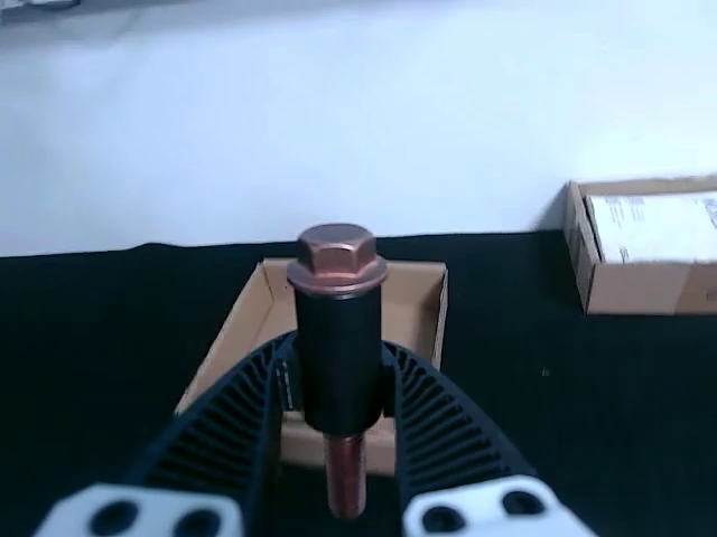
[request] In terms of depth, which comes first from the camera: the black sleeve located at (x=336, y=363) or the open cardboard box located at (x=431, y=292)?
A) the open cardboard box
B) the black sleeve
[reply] B) the black sleeve
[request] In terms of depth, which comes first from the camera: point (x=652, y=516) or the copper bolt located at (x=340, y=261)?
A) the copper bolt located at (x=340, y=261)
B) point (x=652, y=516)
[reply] A) the copper bolt located at (x=340, y=261)
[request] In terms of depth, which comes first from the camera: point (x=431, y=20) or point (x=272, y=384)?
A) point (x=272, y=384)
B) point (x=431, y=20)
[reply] A) point (x=272, y=384)
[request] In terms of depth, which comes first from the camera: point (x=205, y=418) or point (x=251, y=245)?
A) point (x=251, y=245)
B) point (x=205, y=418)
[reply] B) point (x=205, y=418)
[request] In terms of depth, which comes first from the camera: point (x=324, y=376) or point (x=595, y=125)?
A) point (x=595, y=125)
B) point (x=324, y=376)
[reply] B) point (x=324, y=376)
